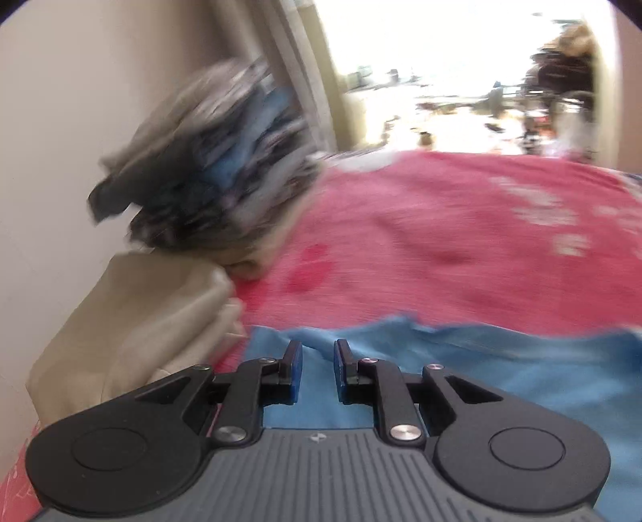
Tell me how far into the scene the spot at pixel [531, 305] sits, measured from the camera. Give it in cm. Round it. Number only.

21

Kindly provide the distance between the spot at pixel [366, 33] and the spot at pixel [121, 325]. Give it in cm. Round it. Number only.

227

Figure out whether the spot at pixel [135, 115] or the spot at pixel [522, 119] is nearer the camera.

spot at pixel [135, 115]

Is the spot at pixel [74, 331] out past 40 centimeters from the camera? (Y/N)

N.

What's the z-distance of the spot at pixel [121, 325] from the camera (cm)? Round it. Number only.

24

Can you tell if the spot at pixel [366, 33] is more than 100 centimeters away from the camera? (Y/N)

Y.

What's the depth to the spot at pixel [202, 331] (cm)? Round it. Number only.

22

